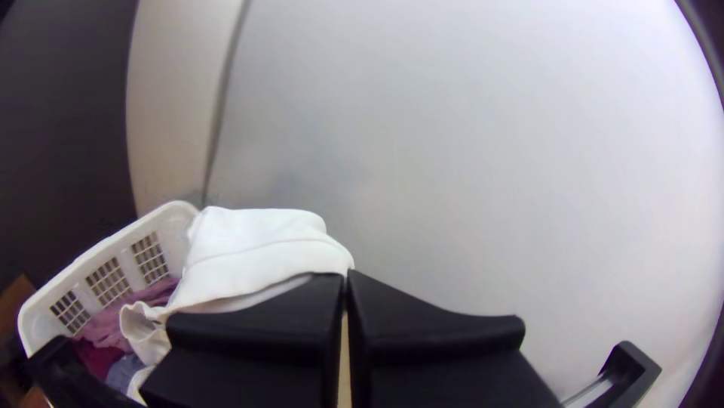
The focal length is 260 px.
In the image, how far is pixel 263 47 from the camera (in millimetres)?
413

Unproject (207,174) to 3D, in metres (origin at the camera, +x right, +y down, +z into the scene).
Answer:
(-0.372, -0.093, 0.637)

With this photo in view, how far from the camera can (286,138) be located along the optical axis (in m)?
0.49

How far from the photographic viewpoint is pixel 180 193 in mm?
735

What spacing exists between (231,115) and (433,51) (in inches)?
17.01

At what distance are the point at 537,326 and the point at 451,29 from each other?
692 millimetres

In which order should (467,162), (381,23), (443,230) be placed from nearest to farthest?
(381,23) → (467,162) → (443,230)

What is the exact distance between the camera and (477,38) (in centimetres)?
29.2

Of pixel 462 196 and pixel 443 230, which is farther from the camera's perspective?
pixel 443 230

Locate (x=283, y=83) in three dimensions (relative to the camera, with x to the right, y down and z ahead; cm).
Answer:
(-11.3, -23.4, 43.8)

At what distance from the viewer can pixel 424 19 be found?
0.30 m

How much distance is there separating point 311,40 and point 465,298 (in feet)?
2.00

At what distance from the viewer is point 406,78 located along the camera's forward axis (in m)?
0.36

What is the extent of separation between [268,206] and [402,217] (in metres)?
0.31

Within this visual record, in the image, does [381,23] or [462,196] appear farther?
[462,196]

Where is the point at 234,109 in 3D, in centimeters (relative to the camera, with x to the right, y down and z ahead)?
(-23.7, -21.8, 50.4)

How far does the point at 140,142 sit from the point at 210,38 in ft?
1.81

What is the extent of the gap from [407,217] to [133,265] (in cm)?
63.4

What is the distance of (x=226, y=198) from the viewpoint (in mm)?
646

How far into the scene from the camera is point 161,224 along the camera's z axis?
514 mm

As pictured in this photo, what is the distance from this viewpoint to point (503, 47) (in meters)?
0.28

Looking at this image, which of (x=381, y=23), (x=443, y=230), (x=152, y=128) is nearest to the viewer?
(x=381, y=23)
